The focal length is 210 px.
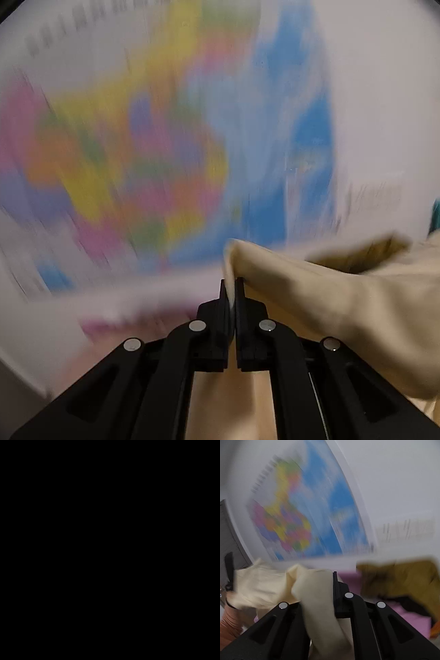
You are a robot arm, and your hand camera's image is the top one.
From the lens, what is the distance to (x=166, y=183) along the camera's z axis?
0.360 m

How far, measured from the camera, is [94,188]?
1.099 ft

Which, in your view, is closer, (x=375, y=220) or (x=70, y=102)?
(x=70, y=102)

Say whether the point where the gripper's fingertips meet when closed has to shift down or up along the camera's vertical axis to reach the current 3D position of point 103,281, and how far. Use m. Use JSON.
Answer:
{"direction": "down", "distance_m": 0.097}

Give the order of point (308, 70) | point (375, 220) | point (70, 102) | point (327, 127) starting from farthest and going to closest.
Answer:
point (375, 220)
point (327, 127)
point (308, 70)
point (70, 102)

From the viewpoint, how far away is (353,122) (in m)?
0.375

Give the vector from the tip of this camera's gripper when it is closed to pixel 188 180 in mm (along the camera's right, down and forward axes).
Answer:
(-60, -113, 238)

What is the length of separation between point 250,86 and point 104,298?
1.817ft

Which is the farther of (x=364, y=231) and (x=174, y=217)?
(x=364, y=231)

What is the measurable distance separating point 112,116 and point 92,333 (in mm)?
537

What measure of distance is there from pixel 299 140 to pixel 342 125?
0.420 feet

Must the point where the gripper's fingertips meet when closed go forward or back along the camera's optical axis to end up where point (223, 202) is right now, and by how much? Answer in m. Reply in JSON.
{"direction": "forward", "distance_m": 0.268}

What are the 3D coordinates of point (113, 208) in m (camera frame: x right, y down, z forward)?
(-0.200, -0.023, 0.357)

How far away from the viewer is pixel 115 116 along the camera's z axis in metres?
0.294

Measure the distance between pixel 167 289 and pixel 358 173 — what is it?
21.35 inches

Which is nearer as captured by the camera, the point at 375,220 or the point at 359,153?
the point at 359,153

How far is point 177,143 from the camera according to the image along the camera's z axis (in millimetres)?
335

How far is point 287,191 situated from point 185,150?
0.219 meters

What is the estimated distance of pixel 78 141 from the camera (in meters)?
0.295

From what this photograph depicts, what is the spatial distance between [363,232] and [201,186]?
480 millimetres

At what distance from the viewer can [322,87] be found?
33.1 cm

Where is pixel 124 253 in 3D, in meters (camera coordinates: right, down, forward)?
(-0.199, 0.066, 0.397)

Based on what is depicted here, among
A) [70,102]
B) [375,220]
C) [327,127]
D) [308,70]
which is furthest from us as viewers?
[375,220]

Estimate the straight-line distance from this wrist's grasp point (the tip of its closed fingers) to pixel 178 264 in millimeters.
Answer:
321

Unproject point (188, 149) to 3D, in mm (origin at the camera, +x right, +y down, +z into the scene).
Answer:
(-55, -123, 343)

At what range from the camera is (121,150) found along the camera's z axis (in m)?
0.321

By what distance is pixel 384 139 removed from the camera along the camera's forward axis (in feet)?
1.334
